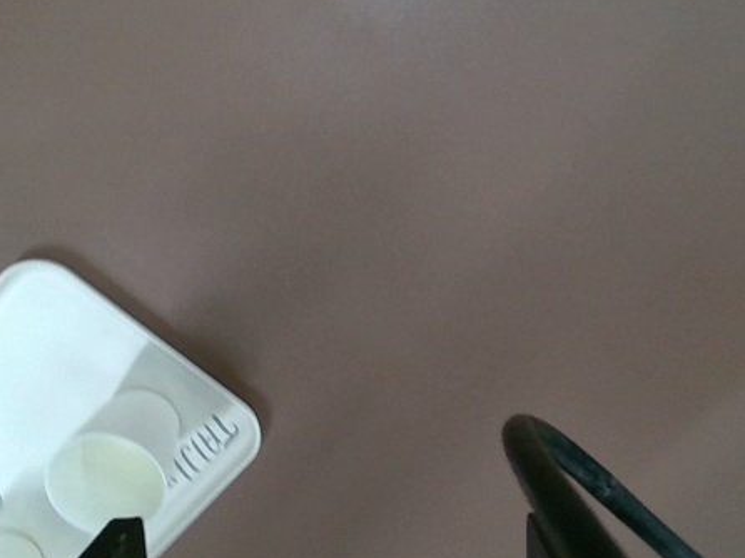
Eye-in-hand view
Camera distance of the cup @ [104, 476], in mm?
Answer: 413 millimeters
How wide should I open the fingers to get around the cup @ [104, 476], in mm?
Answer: 69 millimeters
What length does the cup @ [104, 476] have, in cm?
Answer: 10.2 centimeters
